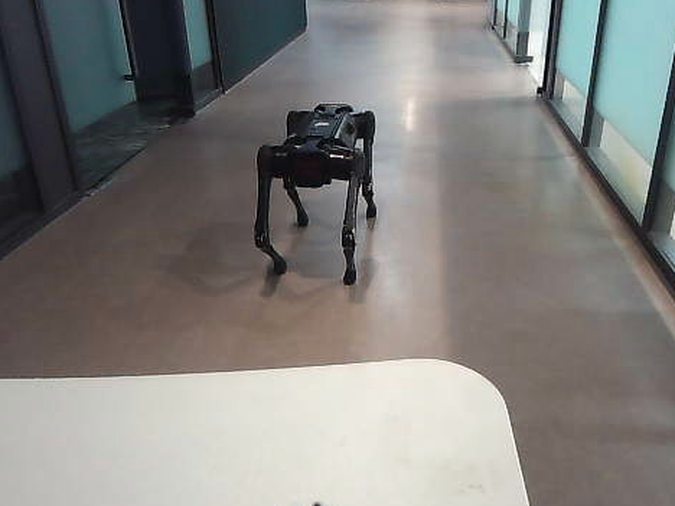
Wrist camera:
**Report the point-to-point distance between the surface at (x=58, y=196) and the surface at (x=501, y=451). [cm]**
Somewhere around 291 centimetres.

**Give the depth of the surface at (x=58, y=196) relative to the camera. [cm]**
Looks like 293 centimetres.

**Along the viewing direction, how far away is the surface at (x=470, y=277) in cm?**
About 224 centimetres.

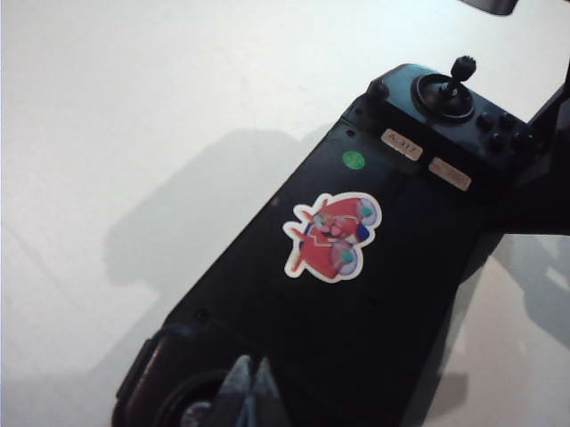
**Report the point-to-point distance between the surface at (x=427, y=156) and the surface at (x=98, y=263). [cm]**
Somewhere around 15 centimetres.

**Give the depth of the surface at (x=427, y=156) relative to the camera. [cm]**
Looks like 19 centimetres.

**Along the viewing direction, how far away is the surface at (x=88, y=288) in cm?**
About 15 centimetres.

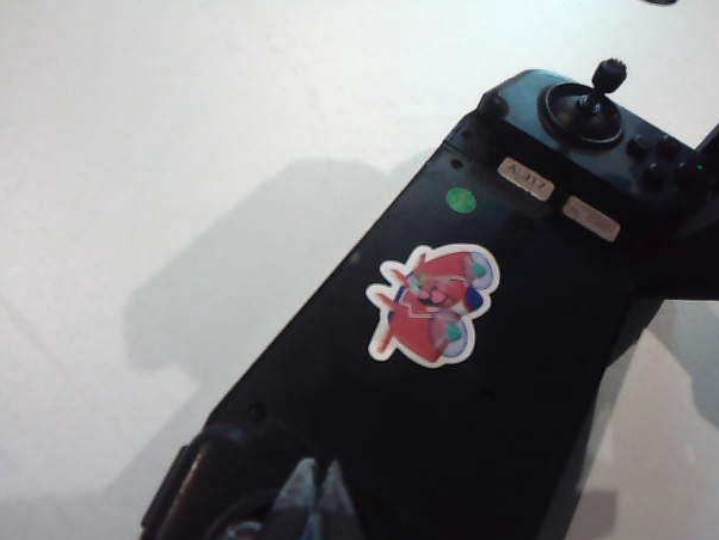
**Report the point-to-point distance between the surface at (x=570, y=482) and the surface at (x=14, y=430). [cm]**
Somewhere around 16 centimetres.

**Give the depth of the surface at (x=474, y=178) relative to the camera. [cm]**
Looks like 18 centimetres.

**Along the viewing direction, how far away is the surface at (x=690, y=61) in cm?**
About 29 centimetres.

